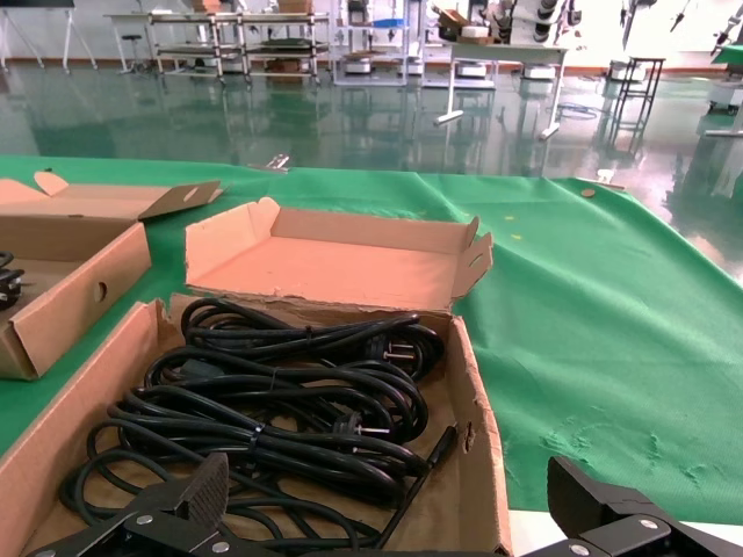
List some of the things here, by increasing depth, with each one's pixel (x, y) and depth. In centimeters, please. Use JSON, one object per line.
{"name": "white table", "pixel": [531, 532], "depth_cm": 24.4}
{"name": "black power cable", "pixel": [337, 407], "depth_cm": 29.5}
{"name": "black power cable", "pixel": [9, 279], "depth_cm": 41.1}
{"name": "brown cardboard box", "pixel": [297, 267], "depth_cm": 45.9}
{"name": "brown cardboard box", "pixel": [80, 248], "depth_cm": 47.8}
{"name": "white table", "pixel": [495, 52], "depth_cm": 294.7}
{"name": "brown cardboard box", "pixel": [451, 19], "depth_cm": 318.8}
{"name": "black stool", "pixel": [648, 96], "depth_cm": 394.4}
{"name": "metal shelf rack", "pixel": [430, 51], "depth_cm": 459.3}
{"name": "metal shelf rack", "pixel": [343, 29], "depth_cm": 461.9}
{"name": "brown cardboard box", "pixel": [279, 69], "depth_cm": 489.9}
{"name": "metal shelf rack", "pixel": [211, 48], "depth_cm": 490.2}
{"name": "black stool", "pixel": [136, 66], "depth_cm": 516.0}

